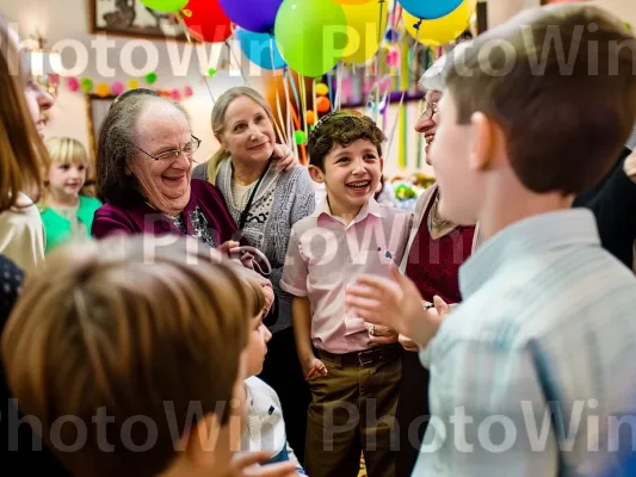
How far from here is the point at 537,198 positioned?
0.71 m

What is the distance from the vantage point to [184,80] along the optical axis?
532 cm

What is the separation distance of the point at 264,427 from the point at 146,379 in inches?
22.5

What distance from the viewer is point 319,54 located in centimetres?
202

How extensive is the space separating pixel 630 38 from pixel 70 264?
2.40 feet

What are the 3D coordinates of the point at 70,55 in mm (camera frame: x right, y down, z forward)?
(-2236, -1658, 4905)

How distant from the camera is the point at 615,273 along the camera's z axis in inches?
26.4

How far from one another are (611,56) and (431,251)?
834mm

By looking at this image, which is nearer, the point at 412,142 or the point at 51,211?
the point at 51,211

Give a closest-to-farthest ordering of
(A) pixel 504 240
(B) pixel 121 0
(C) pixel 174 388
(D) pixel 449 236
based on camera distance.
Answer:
(C) pixel 174 388 → (A) pixel 504 240 → (D) pixel 449 236 → (B) pixel 121 0

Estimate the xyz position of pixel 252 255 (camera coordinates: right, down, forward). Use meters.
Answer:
(-0.19, 0.05, 1.62)

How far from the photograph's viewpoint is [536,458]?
2.12 ft

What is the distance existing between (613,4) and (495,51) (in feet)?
12.9

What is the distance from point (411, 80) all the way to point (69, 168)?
318 cm

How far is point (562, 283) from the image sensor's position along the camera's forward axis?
2.10 feet

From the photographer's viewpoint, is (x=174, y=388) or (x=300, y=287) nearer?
(x=174, y=388)

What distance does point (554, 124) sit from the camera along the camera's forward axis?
671 mm

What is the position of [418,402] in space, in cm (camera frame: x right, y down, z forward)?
(28, 46, 154)

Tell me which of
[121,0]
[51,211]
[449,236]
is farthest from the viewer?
[121,0]

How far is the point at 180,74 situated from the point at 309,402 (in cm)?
432

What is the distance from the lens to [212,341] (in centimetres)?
59

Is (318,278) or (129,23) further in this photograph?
(129,23)

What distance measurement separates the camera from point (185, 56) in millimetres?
5353
